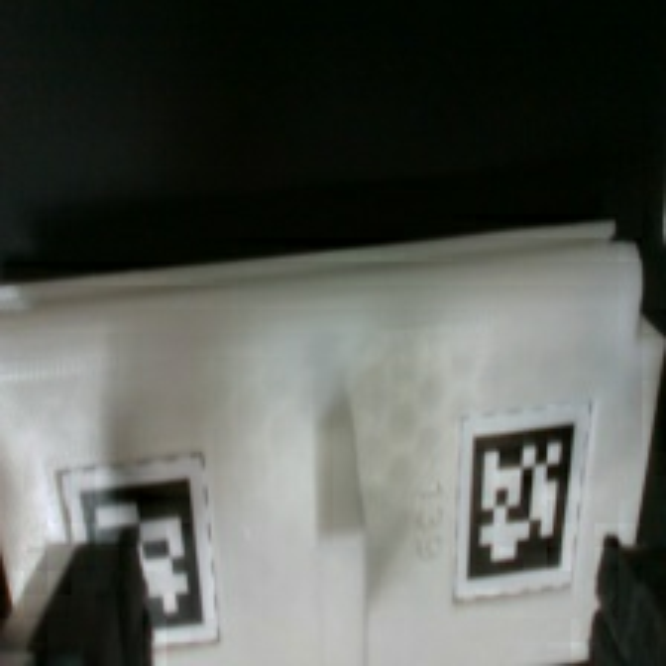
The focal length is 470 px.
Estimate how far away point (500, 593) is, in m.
0.097
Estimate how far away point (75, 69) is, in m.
0.081
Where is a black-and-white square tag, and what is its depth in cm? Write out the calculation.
Position in the image: (521, 474)
Edge pixels: (461, 499), (577, 502)
Apparent span = √((577 - 461)² + (502 - 499)²) = 116 px
Physical span ≈ 2.3 cm
Distance from the camera = focal length · physical span / apparent span = 470 · 2.3 / 116 = 9.3 cm
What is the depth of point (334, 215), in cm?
9.0
